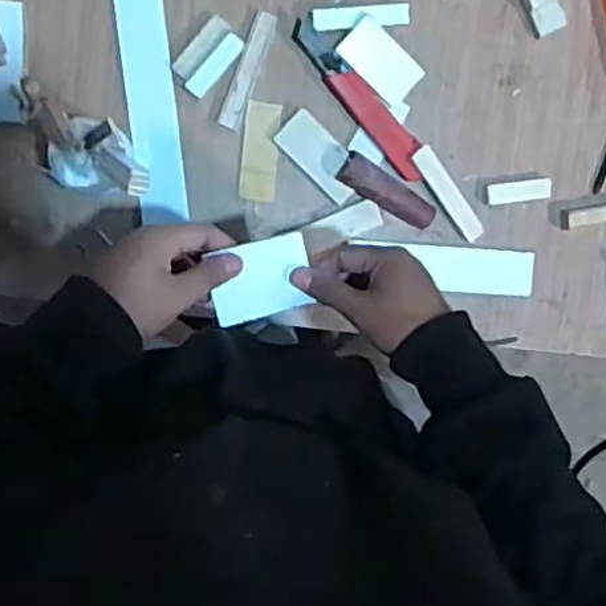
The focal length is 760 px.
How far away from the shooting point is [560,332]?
76.6cm

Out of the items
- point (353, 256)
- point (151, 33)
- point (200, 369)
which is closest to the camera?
point (200, 369)

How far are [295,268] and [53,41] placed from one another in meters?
0.323

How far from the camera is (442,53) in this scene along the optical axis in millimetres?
725

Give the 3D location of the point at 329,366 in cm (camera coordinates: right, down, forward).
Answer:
(2.0, 4.7, 56.4)

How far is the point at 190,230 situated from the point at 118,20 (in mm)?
257

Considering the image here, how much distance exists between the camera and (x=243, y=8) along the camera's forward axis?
2.282 feet

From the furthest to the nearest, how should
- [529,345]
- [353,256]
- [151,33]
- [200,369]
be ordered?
[529,345]
[151,33]
[353,256]
[200,369]

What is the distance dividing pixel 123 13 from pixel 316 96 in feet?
0.608

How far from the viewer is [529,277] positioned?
0.747 m

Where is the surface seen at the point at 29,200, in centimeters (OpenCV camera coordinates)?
(-24.9, -9.3, 69.9)

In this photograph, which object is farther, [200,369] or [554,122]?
[554,122]

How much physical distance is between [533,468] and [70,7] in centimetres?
54.6

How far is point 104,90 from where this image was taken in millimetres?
692

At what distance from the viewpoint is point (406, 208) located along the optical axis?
71.1 cm

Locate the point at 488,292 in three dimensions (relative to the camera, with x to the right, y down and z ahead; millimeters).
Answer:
(183, -10, 750)

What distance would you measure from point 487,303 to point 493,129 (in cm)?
16.9

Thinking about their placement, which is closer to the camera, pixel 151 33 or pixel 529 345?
pixel 151 33

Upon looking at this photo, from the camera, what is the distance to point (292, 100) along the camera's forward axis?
0.712m

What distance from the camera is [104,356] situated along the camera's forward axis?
0.485 meters

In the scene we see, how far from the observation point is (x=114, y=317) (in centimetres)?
49.0

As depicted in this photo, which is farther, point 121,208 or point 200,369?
point 121,208

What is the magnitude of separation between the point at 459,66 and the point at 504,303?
23.2 centimetres
